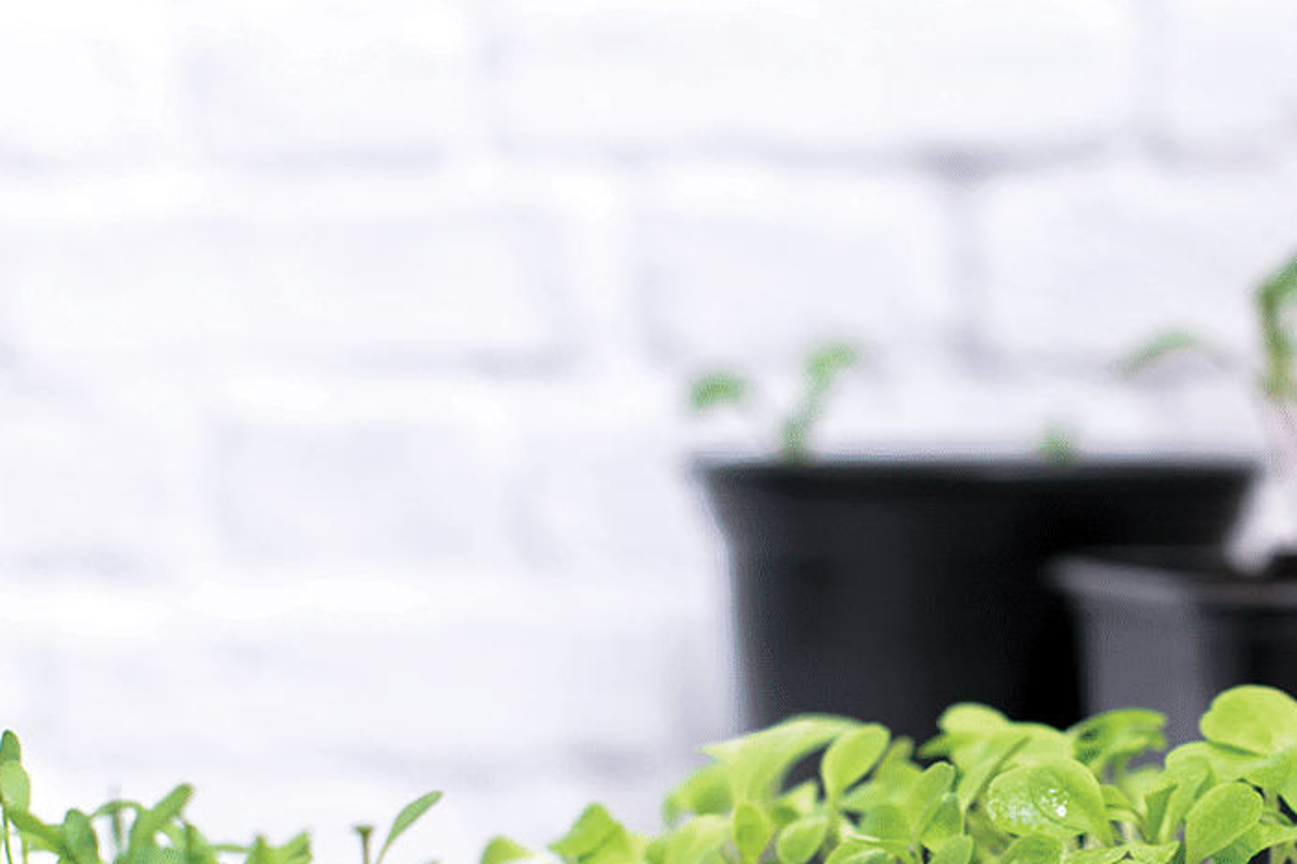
dist the black plastic pot @ (935, 576) to pixel (901, 198): 10.6 cm
pixel (391, 596) depth: 63.8 cm
the black plastic pot @ (935, 576) observed depth: 57.3 cm
pixel (141, 356) camera depth: 63.2 cm
pixel (378, 10) observed depth: 62.4 cm
pixel (901, 198) camera range: 63.6 cm
